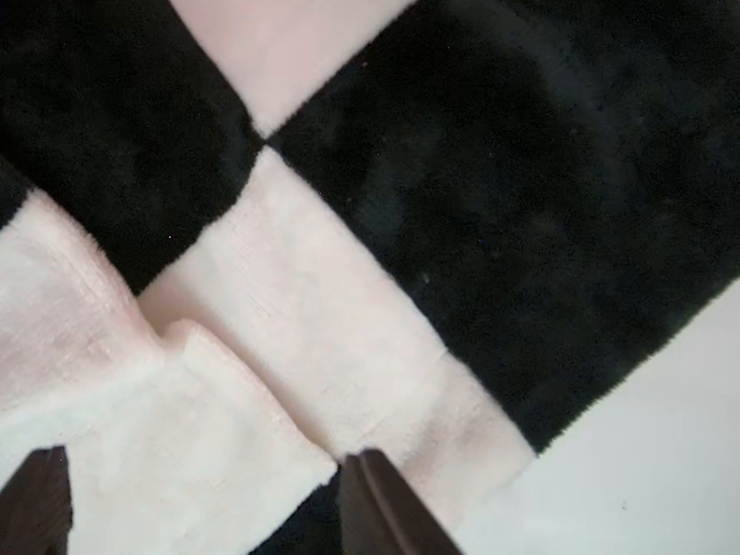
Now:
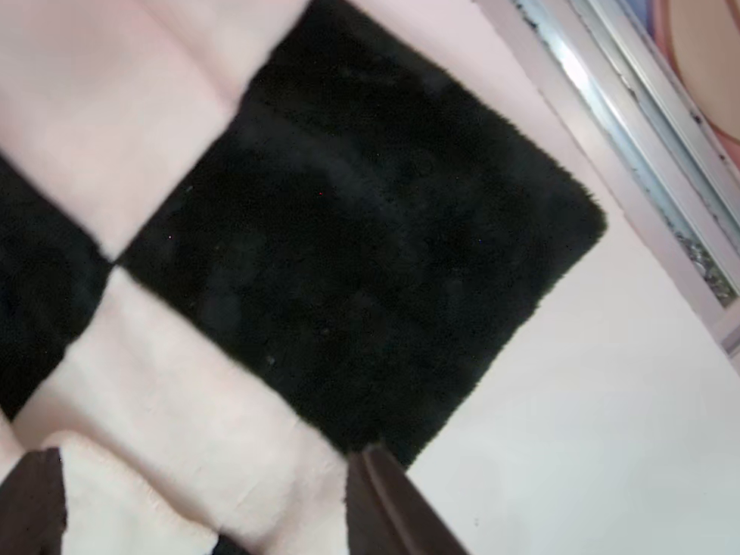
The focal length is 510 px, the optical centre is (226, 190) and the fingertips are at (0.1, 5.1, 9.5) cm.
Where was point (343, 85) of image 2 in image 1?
out of view
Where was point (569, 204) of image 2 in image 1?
out of view
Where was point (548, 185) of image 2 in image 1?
out of view
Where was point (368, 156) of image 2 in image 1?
[584, 50]
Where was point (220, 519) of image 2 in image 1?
[342, 447]
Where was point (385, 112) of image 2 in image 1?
out of view
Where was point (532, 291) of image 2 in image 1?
out of view
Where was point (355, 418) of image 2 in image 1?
[514, 359]
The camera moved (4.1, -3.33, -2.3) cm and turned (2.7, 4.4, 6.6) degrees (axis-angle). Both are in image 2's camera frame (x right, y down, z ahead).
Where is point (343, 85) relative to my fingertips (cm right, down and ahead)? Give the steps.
Same point in image 1: out of view, so can't triangulate
Depth ≈ 18.9 cm
Right of the camera ≈ 4.3 cm
Down from the camera ≈ -3.6 cm
From the fingertips = (right, down, depth) - fingertips = (4.3, -3.6, 18.9) - (0.1, 5.1, 9.5) = (4.2, -8.7, 9.4) cm
If I closed now, would that point be between the fingertips? no
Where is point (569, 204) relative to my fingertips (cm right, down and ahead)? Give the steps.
Same point in image 1: out of view, so can't triangulate
Depth ≈ 19.4 cm
Right of the camera = (x - centre x) * depth / focal length = (569 - 226) * 19.4 / 510 = 13.0 cm
Down from the camera = (y - centre y) * depth / focal length = (204 - 190) * 19.4 / 510 = 0.5 cm
From the fingertips = (right, down, depth) - fingertips = (13.0, 0.5, 19.4) - (0.1, 5.1, 9.5) = (12.9, -4.6, 9.9) cm
If I closed now, would that point be between the fingertips? no
